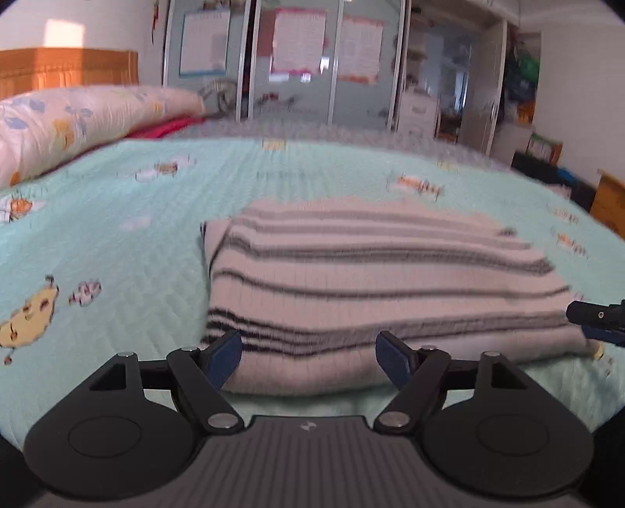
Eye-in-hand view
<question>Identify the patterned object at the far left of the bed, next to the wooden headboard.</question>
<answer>It is a pillow with a printed pattern.</answer>
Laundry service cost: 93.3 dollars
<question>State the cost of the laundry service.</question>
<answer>93.3 dollars</answer>
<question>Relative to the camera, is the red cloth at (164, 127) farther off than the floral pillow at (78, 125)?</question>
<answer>Yep.</answer>
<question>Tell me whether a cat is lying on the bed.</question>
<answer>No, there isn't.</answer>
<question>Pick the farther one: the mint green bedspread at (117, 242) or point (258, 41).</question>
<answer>Point (258, 41).</answer>
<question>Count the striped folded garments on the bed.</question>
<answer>There is one striped folded garment on the bed.</answer>
